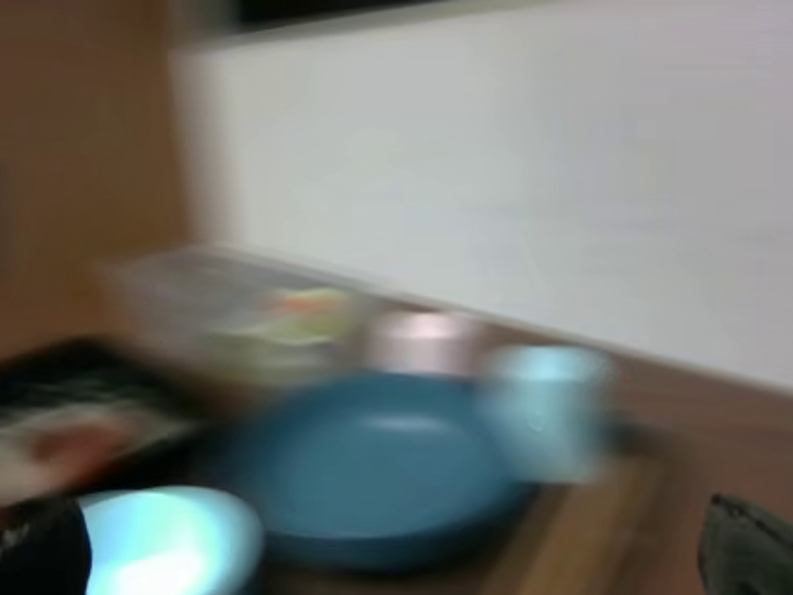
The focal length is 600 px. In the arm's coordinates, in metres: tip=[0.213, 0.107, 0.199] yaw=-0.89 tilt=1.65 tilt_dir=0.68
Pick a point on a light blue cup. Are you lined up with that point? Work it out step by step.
Light blue cup: pixel (175, 536)
Going straight down, the gripper lands: below the image
Gap right in the image ~ -0.146 m
Gap up in the image ~ 0.216 m
Image right, in the arm's axes = (cos(yaw), sin(yaw)) = (cos(-0.89), sin(-0.89)) = (0.629, -0.777)
Image up, in the arm's axes = (-sin(yaw), cos(yaw)) = (0.777, 0.629)
Move = gap right * image right + gap up * image up = -0.146 * (0.629, -0.777) + 0.216 * (0.777, 0.629) = (0.076, 0.249) m
Goal = tip + move = (0.213, 0.107) + (0.076, 0.249) = (0.289, 0.356) m
Length of the move = sqrt(0.076**2 + 0.249**2) = 0.260 m
Lined up (within 0.02 m)? 0.260 >= 0.02, so no
